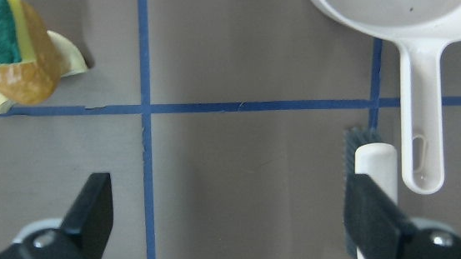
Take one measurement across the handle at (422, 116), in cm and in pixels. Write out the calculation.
Actual size ≈ 13.5 cm
Edges: (422, 38), (422, 193)
Apparent size = 193 - 38 = 155 px
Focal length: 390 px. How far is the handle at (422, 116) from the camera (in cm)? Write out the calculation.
Distance from the camera = focal length × actual size / apparent size = 390 × 13.5 / 155 = 34.0 cm
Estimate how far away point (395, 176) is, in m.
0.362
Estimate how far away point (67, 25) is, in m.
0.390
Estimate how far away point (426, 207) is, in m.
0.416
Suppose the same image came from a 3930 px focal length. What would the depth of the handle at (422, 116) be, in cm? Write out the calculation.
Distance from the camera = focal length × actual size / apparent size = 3930 × 13.5 / 155 = 342.3 cm
